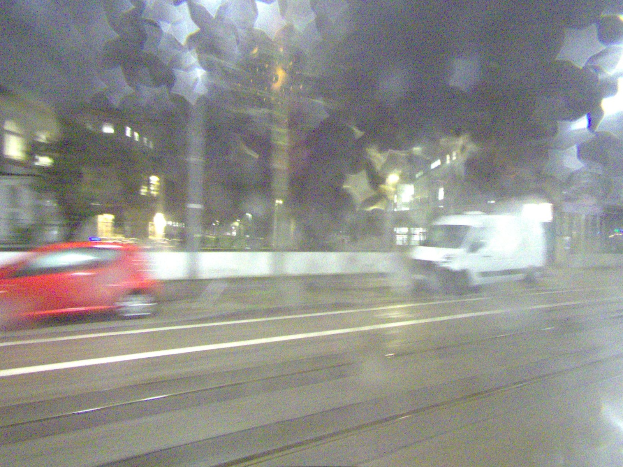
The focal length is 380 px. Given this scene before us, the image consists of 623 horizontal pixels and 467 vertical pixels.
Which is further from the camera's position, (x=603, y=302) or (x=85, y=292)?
(x=603, y=302)

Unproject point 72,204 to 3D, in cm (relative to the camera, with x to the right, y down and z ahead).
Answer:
(-881, -104, 1441)

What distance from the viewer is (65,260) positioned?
6978 mm

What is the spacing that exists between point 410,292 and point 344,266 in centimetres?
409

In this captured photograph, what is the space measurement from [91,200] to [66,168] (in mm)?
2548

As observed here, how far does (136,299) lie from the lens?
7494mm

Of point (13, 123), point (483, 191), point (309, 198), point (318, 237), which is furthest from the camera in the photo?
point (483, 191)

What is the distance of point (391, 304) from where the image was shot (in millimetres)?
9191

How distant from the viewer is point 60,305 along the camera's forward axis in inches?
272

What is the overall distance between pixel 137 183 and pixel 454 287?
1355 cm

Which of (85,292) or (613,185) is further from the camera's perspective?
(613,185)

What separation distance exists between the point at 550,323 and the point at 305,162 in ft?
53.0

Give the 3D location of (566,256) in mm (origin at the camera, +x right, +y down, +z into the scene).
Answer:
(15566, 1336, 22959)

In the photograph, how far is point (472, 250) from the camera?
11.7m

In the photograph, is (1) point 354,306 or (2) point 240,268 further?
(2) point 240,268

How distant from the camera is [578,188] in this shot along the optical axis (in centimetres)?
2486

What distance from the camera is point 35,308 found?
6.73m

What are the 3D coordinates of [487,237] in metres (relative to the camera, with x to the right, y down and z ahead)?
(5.63, 0.14, 12.09)

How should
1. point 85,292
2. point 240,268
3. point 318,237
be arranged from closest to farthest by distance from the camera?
point 85,292 → point 240,268 → point 318,237

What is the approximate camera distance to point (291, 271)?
14.1 m

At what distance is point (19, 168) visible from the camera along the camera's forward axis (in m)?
20.0

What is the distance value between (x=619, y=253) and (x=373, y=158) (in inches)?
762

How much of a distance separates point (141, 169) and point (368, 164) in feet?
44.7
